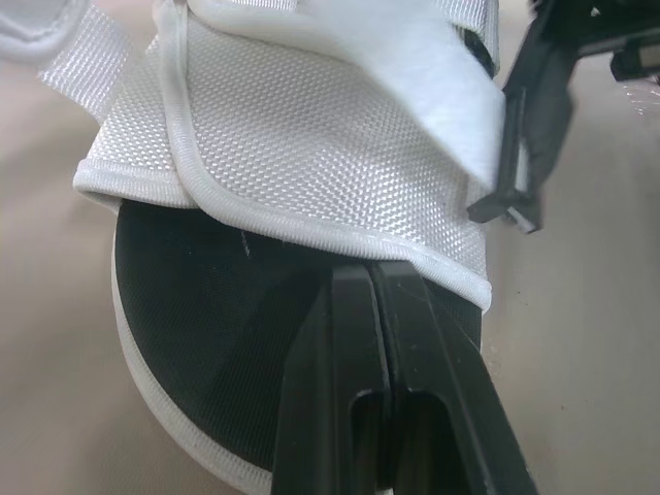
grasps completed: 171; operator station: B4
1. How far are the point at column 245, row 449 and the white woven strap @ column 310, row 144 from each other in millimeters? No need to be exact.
About 70 millimetres.
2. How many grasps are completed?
171 grasps have been completed.
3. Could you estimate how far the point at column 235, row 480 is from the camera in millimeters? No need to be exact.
About 84 millimetres.
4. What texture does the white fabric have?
A woven, mesh-like weave
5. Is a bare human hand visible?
No, no hand is visible
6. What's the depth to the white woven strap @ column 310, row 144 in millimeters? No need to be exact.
About 99 millimetres.
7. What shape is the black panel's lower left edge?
Curved
